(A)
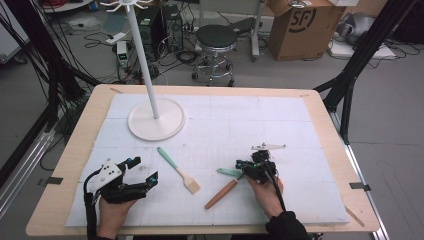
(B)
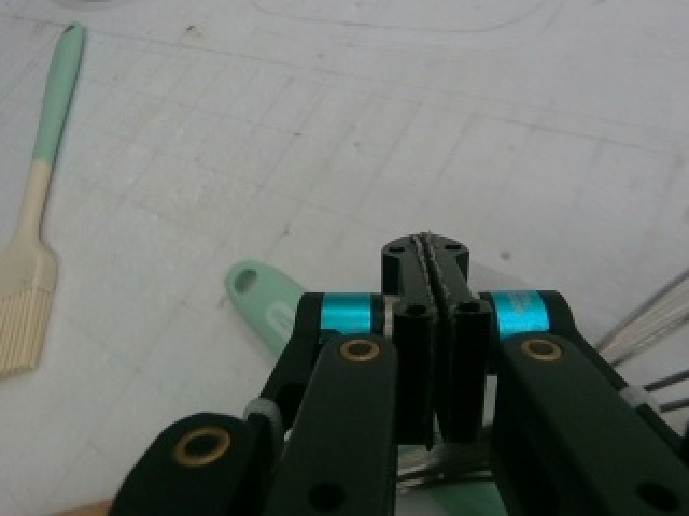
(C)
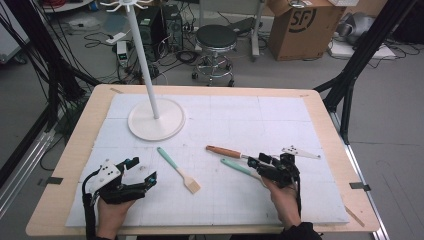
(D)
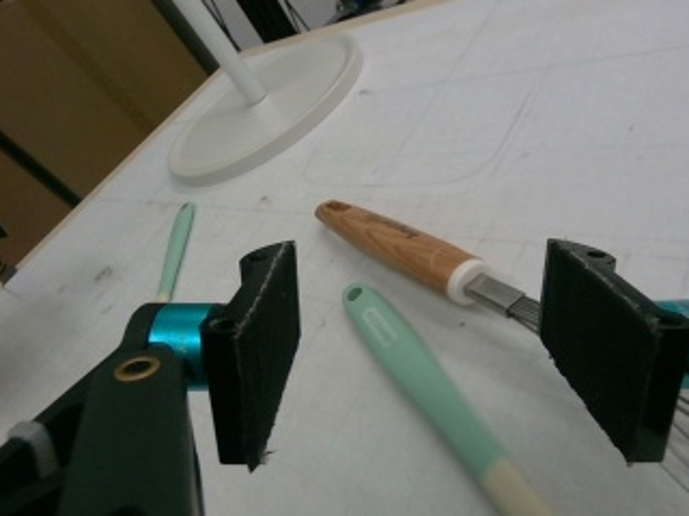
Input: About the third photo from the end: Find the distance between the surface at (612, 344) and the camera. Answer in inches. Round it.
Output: 4 inches
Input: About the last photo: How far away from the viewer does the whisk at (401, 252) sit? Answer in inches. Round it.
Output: 7 inches
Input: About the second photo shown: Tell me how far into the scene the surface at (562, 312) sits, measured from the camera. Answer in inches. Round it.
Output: 3 inches
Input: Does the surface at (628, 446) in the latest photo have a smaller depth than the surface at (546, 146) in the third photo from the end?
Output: yes
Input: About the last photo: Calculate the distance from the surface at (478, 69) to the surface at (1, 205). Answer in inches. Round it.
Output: 73 inches
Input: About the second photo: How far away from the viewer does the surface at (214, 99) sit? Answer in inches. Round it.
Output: 8 inches
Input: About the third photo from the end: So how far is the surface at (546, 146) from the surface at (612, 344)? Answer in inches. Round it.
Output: 2 inches
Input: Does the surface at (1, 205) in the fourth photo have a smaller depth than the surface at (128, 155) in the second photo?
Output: no
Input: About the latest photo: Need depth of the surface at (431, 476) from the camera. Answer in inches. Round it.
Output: 6 inches
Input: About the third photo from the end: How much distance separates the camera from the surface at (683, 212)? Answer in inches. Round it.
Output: 4 inches
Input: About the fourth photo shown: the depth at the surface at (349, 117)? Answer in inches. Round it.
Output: 14 inches
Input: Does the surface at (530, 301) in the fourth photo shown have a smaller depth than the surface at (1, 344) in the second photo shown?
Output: yes
